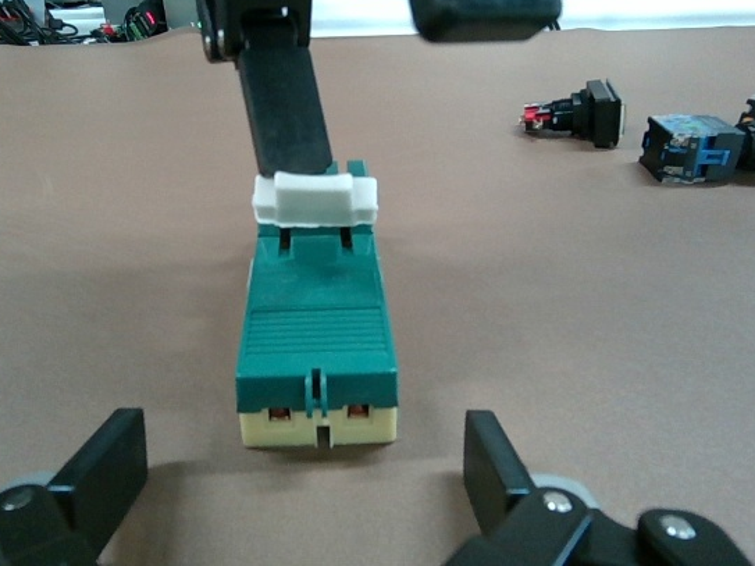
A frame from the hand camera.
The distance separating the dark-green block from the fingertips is 37 mm.
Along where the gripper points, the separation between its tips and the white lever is 27 mm.
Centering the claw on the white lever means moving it 1 mm right and 74 mm up.
